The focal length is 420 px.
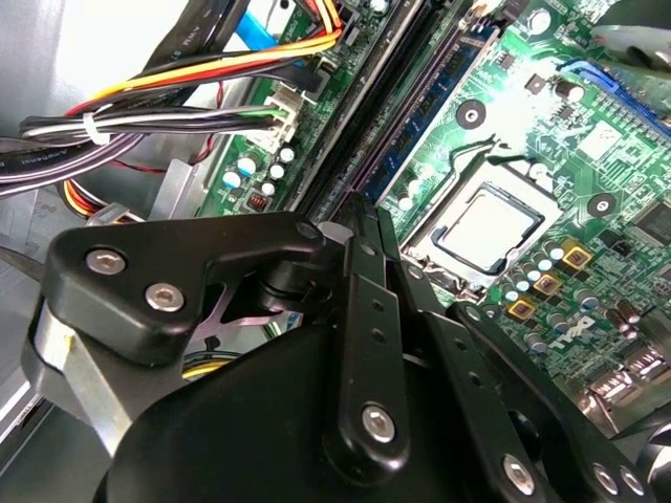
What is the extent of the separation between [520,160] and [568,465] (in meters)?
0.126

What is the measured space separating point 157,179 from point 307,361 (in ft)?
0.526

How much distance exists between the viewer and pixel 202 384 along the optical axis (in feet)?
0.221

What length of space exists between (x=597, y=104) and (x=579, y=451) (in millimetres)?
137

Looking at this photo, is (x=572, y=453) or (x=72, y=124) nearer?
(x=572, y=453)

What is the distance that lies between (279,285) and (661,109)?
142 millimetres

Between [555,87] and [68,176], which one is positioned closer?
[68,176]

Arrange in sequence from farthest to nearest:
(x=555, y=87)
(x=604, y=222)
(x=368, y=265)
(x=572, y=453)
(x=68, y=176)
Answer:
(x=604, y=222), (x=555, y=87), (x=68, y=176), (x=368, y=265), (x=572, y=453)

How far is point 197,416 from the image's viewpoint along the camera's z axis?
61mm

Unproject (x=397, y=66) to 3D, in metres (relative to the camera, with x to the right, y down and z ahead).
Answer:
(0.024, -0.068, 0.155)

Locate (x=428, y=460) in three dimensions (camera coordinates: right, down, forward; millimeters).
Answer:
(16, 37, 71)

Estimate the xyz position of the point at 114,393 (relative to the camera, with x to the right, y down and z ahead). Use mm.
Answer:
(-36, 24, 67)

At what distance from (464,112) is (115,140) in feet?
0.427

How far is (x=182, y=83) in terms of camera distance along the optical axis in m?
0.120

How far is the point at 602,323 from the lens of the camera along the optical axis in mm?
219

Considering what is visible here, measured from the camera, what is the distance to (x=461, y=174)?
18.0cm

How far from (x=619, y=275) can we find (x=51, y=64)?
0.285m

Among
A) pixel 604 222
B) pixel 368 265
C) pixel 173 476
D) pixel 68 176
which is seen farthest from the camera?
pixel 604 222

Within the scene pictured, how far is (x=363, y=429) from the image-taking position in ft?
0.207

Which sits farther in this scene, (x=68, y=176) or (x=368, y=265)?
(x=68, y=176)

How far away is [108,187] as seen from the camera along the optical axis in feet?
0.691

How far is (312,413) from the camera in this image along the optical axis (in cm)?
7.0

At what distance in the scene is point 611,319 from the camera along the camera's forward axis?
0.215 m
